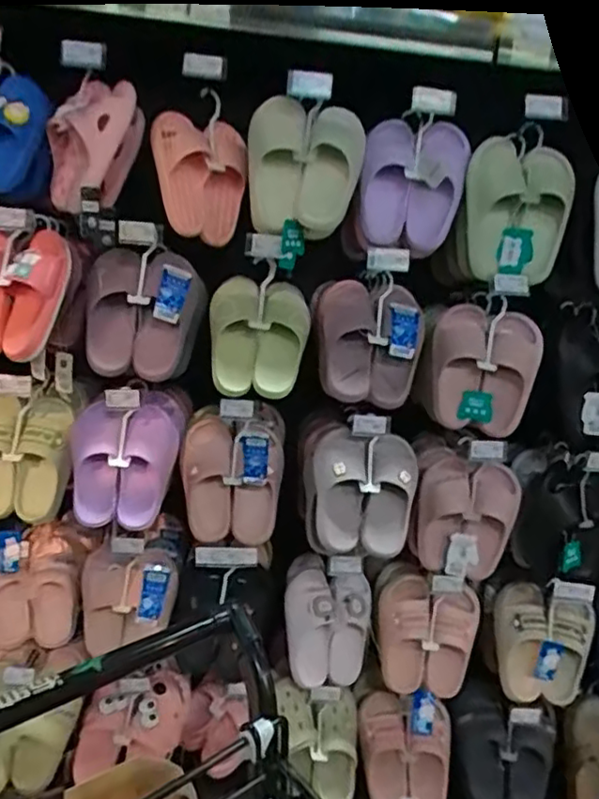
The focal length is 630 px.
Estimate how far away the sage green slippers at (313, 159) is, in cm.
129.2
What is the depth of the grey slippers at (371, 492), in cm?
135.6
